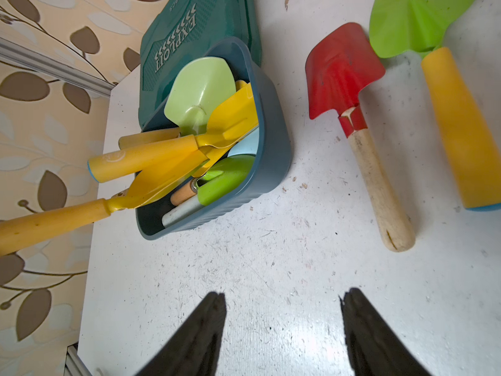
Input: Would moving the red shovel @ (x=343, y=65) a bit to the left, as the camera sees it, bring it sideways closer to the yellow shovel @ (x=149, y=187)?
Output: yes
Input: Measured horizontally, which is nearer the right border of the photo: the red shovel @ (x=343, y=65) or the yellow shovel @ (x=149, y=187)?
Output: the red shovel
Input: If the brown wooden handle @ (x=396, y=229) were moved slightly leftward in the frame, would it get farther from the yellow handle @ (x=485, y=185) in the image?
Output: yes
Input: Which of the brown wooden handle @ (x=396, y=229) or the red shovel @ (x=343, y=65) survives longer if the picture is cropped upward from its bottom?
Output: the red shovel
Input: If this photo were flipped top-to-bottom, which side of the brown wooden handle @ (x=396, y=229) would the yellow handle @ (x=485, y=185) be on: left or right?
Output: right
